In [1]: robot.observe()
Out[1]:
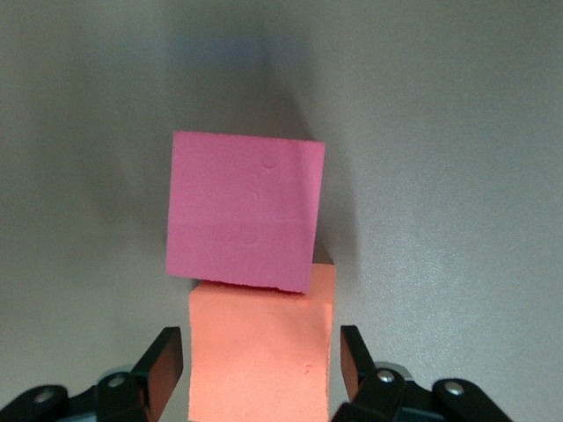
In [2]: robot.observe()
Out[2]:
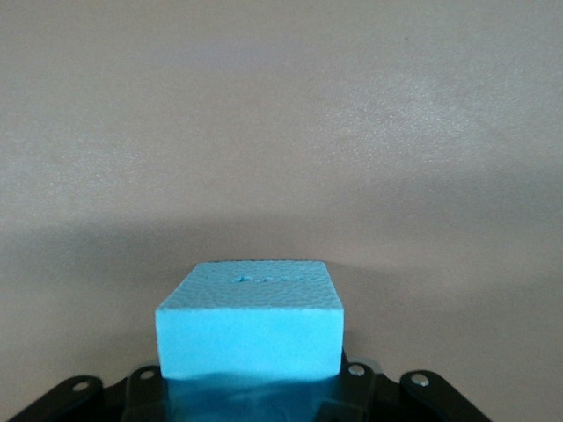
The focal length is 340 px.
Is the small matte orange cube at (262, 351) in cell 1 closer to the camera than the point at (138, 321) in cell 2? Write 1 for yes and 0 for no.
1

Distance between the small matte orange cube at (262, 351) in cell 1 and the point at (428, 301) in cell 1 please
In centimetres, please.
10.2 cm

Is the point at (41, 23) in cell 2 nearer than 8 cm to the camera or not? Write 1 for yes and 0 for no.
0

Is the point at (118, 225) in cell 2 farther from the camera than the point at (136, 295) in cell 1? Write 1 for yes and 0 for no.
0

